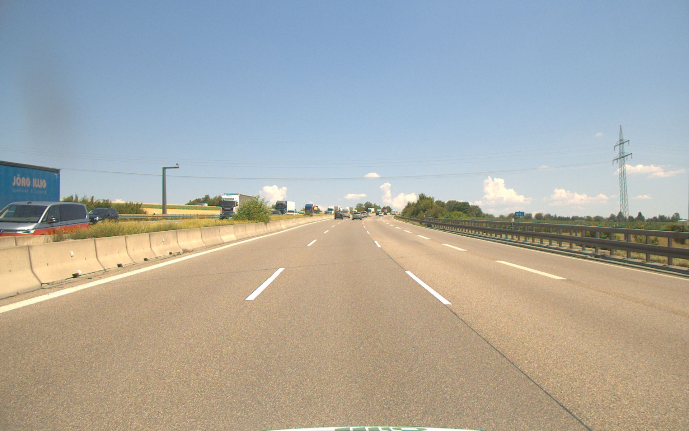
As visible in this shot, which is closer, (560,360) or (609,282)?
(560,360)

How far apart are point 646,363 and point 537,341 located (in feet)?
4.36

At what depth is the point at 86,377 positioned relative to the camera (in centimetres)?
530

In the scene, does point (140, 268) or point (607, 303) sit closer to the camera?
point (607, 303)

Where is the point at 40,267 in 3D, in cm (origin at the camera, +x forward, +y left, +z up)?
(1142, 610, -104)

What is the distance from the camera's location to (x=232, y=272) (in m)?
15.5

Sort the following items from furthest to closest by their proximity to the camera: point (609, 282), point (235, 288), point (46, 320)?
point (609, 282) → point (235, 288) → point (46, 320)

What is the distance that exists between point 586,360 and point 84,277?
1086 cm

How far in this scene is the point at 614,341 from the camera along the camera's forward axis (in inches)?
289

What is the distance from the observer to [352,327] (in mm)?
7851

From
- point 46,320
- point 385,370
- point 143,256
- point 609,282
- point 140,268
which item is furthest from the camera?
point 143,256

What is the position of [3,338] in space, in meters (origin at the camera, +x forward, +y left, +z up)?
(6.97, 4.17, -1.45)

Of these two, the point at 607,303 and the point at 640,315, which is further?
the point at 607,303

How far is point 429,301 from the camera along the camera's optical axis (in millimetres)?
10395

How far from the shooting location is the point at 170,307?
30.6ft

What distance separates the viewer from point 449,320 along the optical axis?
8559 mm

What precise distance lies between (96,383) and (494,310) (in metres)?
6.35

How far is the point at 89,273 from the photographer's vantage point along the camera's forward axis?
522 inches

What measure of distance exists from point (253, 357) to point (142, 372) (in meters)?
1.14

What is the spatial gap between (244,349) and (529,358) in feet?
10.4

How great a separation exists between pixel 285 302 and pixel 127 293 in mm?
3155

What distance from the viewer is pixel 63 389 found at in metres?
5.03

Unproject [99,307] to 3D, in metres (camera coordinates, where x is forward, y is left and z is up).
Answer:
(9.28, 4.01, -1.45)
